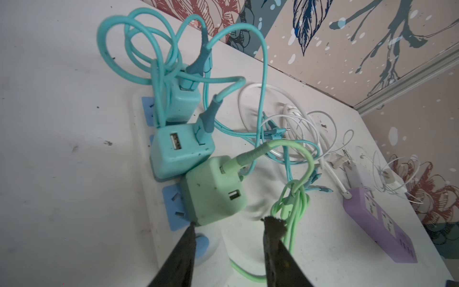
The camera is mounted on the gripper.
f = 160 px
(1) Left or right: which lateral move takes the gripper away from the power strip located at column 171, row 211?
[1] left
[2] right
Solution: 2
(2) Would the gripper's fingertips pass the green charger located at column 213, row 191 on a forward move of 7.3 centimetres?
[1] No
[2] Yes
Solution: 2
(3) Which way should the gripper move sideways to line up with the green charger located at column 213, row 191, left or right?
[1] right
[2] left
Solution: 2
